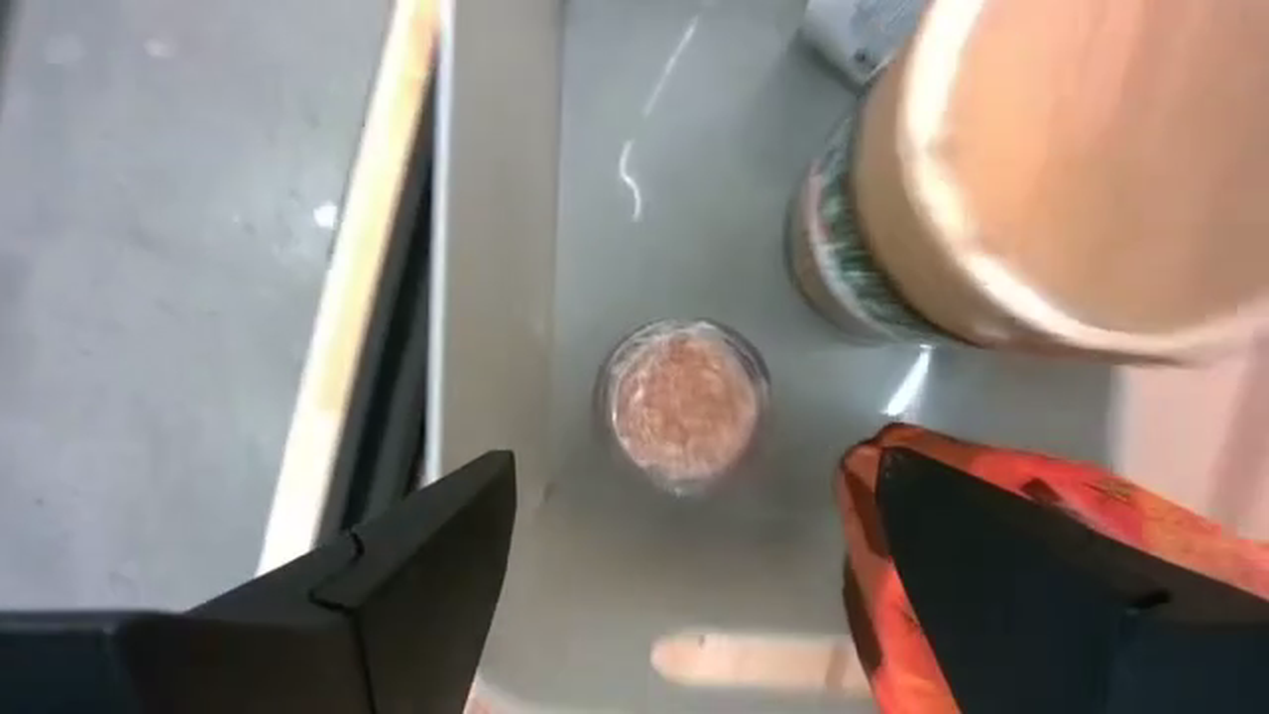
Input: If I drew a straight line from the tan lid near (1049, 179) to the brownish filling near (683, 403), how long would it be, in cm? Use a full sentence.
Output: Measured in 3D, the distance from the tan lid near (1049, 179) to the brownish filling near (683, 403) is 12.5 centimetres.
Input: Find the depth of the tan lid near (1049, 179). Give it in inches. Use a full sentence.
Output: The tan lid near (1049, 179) is at a depth of 2.9 inches.
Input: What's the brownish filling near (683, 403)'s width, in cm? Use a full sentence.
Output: To fit around the brownish filling near (683, 403), the fingers should spread 4.2 centimetres.
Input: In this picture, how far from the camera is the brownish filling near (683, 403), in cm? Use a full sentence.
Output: The brownish filling near (683, 403) sits 18.8 centimetres from the camera.
